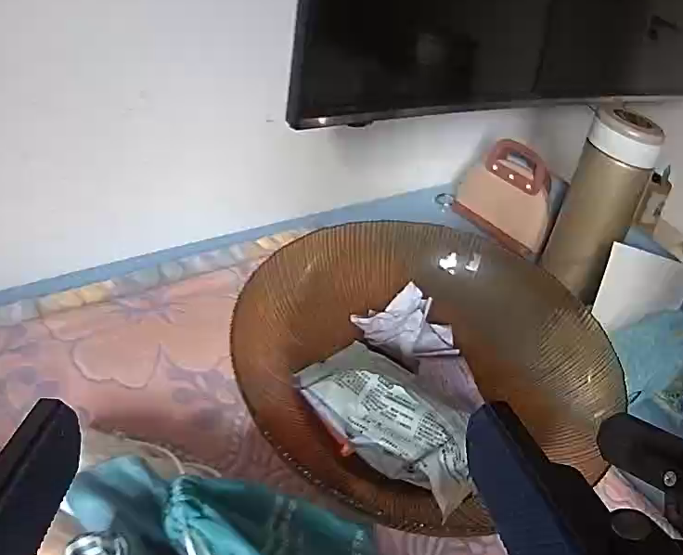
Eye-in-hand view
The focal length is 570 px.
Q: Estimate the camera's range to the spot at pixel <190, 289>.
A: 46 cm B: 99 cm
A: A
Q: Can you measure the spot at pixel <190, 289> to the spot at pixel <106, 229>?
A: 19 cm B: 9 cm C: 4 cm
A: B
Q: Could you estimate how far the spot at pixel <197, 312> is from the camera?
A: 44 cm B: 82 cm
A: A
